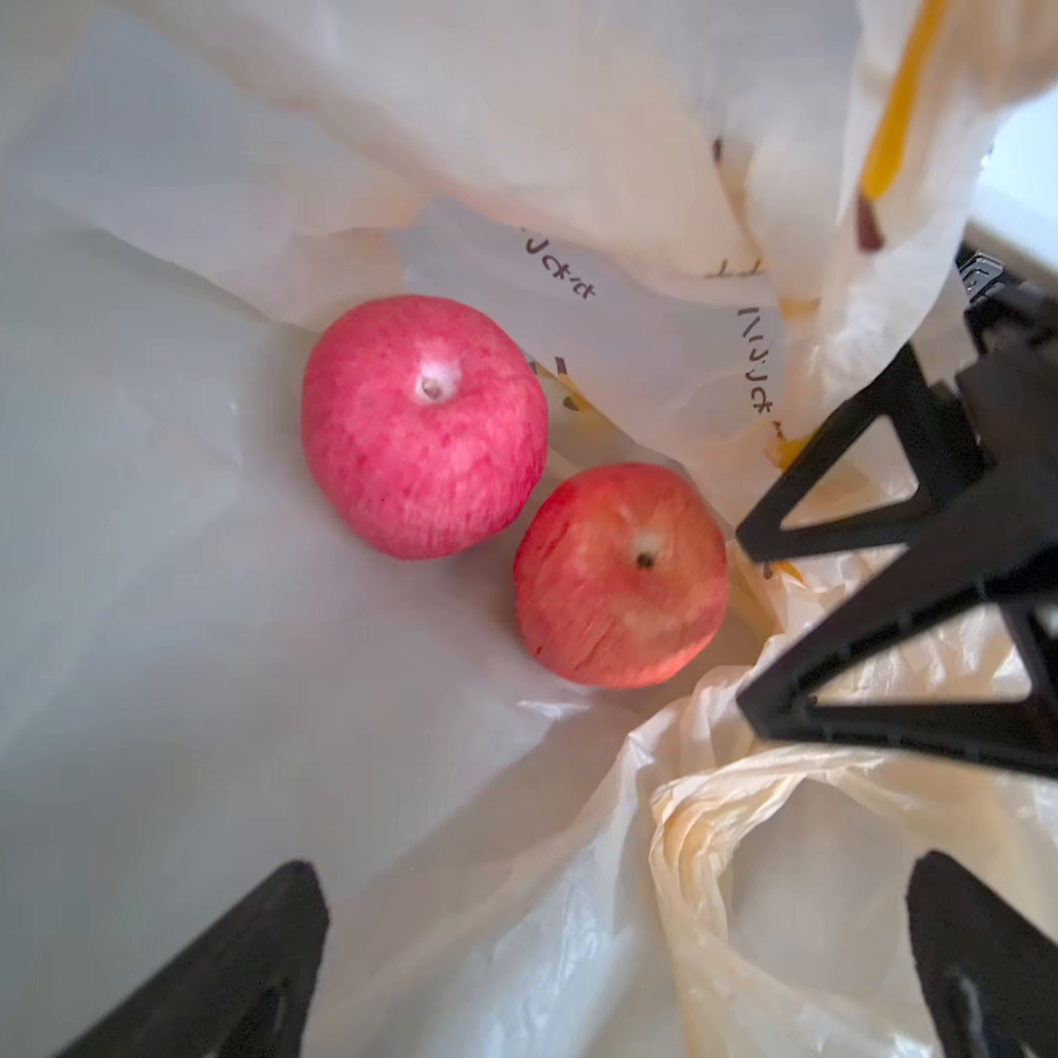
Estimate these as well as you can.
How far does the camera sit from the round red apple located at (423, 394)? 16.6 cm
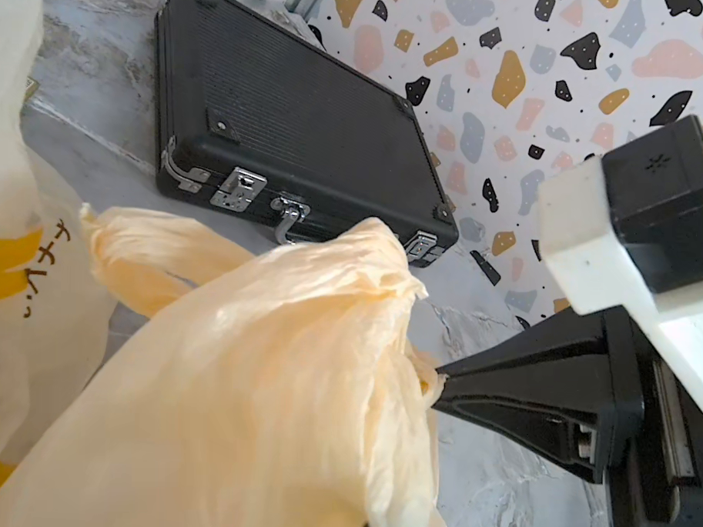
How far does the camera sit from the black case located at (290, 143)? 42.2 cm
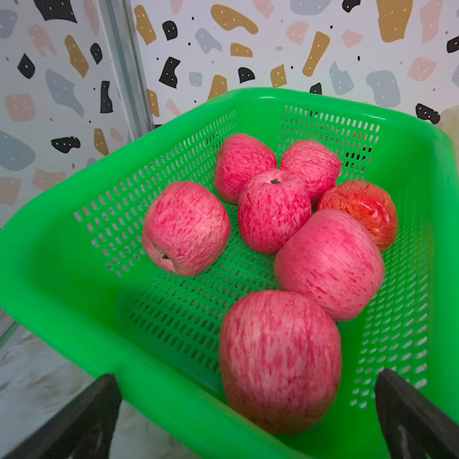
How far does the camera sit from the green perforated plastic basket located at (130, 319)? 21.7 cm
